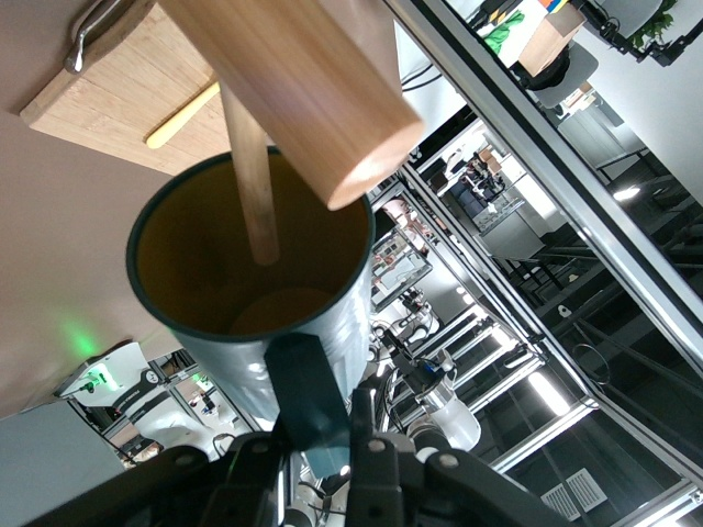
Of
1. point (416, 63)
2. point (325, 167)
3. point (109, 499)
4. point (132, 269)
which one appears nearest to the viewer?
point (325, 167)

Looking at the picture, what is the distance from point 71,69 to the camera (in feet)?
1.147

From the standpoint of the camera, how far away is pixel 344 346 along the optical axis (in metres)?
0.137

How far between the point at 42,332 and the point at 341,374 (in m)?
0.804

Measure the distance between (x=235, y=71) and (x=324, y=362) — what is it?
0.247 ft

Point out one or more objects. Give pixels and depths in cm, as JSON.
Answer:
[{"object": "thick post", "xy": [308, 88], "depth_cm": 7.2}]

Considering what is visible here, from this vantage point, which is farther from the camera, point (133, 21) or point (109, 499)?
point (133, 21)

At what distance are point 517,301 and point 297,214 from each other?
1.557 metres

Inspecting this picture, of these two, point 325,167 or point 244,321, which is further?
point 244,321

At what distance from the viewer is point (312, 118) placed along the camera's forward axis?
72mm

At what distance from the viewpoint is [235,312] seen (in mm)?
199

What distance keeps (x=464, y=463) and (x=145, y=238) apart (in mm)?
117

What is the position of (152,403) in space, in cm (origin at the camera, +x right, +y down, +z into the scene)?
(-52.6, 35.1, 109.7)

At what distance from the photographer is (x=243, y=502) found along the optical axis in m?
0.089

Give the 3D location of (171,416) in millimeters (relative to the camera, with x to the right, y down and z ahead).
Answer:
(-486, 395, 1124)

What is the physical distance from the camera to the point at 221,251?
0.177m

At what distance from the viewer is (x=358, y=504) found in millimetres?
88

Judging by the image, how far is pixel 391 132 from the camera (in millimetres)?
71
